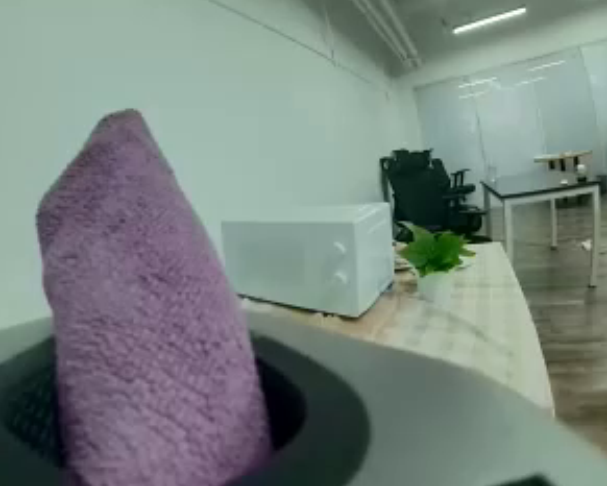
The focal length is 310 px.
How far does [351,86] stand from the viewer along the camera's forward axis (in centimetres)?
327.2

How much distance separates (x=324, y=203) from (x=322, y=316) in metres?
1.640

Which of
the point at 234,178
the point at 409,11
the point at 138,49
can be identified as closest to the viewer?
the point at 138,49

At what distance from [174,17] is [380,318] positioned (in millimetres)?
1417

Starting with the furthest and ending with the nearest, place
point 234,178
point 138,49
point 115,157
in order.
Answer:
point 234,178
point 138,49
point 115,157

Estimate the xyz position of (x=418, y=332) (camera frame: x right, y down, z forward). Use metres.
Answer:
(0.264, 0.204, 0.784)

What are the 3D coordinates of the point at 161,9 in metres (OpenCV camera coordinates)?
(-0.543, -1.022, 1.040)

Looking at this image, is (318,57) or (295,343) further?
(318,57)

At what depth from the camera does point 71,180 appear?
0.074 m

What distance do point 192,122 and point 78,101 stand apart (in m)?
0.553

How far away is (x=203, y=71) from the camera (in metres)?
1.297

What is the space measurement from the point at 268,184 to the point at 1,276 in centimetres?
140.4

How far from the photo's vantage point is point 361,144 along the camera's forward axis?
3.390m

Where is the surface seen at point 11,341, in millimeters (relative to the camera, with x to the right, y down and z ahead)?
(-73, 33, 62)

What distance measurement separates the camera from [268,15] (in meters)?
1.856

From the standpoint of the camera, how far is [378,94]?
14.023ft

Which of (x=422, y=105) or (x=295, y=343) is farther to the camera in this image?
(x=422, y=105)

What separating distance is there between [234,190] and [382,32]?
340.7cm

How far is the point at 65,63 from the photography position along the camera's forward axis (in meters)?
0.689

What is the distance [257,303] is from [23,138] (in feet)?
2.890

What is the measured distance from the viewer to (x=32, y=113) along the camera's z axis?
620 mm

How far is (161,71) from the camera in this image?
3.505 feet
